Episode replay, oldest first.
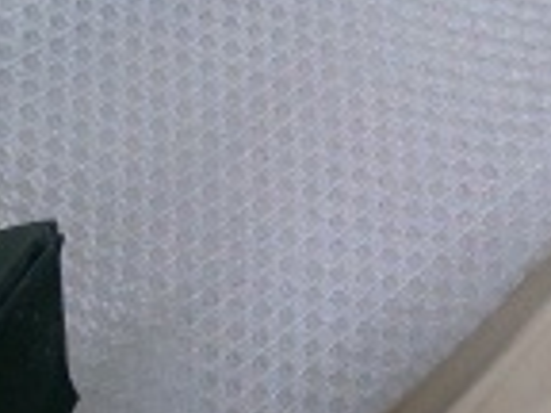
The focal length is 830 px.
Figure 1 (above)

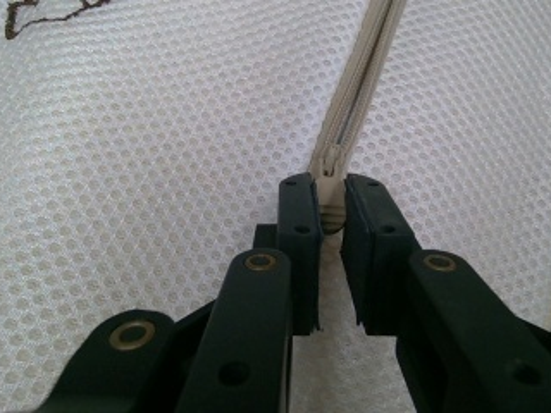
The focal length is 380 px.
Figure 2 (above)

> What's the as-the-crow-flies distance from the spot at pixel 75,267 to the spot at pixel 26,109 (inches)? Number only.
2.2
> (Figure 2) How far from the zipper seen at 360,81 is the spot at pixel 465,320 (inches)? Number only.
3.9
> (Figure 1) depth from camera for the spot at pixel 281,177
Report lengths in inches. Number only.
5.7
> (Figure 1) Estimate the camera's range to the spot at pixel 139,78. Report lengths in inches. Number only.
5.8
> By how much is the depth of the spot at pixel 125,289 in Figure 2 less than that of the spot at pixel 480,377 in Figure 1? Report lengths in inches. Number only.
1.2
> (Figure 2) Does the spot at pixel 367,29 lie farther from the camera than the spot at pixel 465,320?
Yes
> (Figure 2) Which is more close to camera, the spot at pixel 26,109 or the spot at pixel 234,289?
spot at pixel 234,289
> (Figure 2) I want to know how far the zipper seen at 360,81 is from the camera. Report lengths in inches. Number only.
5.2
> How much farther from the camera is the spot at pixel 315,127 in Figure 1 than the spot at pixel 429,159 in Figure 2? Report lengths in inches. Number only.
0.9
